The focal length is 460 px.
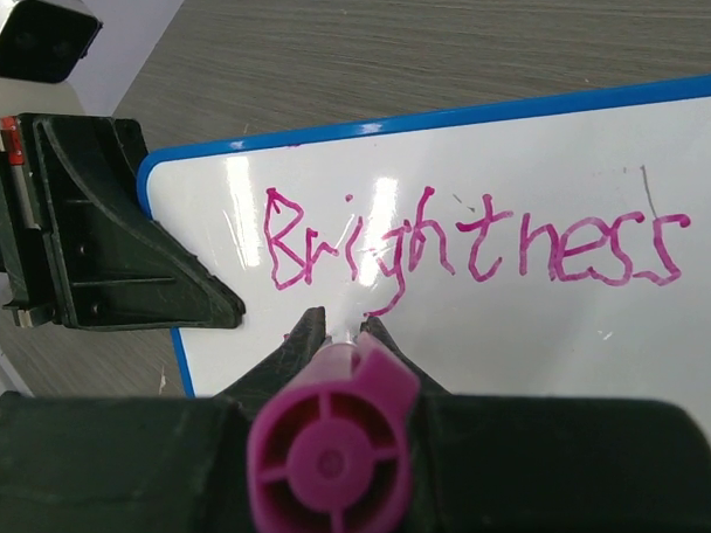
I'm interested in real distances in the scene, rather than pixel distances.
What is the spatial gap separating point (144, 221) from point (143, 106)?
40.0 centimetres

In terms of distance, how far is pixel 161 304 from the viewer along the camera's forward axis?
215mm

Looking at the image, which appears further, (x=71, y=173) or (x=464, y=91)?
(x=464, y=91)

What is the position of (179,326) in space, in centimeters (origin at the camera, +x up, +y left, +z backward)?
(-2.9, 8.4, -21.6)

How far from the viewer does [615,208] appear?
0.15m

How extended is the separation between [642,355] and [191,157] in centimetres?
19.4

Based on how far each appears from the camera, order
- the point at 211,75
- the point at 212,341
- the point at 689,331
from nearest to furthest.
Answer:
the point at 689,331 → the point at 212,341 → the point at 211,75

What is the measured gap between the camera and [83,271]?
210 millimetres

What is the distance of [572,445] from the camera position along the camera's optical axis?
0.03 metres

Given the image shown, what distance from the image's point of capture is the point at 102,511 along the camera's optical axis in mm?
29

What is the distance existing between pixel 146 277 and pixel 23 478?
19.6 centimetres

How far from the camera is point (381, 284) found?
187mm

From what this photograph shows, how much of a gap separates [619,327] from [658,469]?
0.468 feet

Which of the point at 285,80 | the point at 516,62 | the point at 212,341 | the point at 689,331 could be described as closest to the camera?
the point at 689,331

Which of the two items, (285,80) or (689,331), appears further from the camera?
(285,80)

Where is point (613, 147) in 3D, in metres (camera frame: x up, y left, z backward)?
(0.037, -0.080, -0.142)

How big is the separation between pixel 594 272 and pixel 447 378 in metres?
0.07

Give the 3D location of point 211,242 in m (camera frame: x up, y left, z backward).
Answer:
(0.011, 0.067, -0.212)

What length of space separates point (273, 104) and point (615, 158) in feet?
1.16

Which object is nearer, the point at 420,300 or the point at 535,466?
the point at 535,466

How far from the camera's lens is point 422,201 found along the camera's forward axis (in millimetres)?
171

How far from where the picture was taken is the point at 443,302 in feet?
0.58

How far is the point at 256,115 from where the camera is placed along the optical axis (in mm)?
440
